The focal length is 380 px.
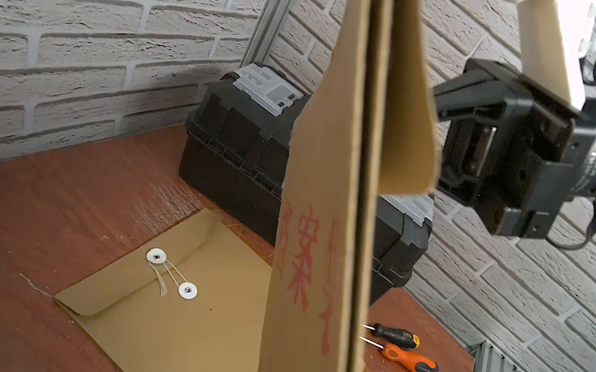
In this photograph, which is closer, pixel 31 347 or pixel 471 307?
pixel 31 347

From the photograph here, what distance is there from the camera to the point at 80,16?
0.51m

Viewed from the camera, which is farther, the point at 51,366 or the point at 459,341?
the point at 459,341

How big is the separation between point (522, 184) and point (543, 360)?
2.351ft

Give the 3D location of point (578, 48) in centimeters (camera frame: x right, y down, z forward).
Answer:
(14.2, -6.5, 18.3)

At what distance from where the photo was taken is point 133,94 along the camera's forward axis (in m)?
0.65

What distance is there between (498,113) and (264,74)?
1.674 feet

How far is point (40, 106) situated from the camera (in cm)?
54.4

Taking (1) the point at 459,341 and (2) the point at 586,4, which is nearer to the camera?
(2) the point at 586,4

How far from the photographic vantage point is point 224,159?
60.3 cm

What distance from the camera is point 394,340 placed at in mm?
619

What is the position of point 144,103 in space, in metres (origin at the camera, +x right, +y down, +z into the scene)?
(-0.259, -0.131, 0.683)

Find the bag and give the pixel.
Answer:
[318,258]

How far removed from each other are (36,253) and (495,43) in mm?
711

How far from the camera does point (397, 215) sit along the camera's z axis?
576mm

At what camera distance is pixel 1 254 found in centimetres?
45.2

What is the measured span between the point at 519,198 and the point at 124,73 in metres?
0.59

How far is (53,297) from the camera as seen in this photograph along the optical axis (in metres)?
0.44
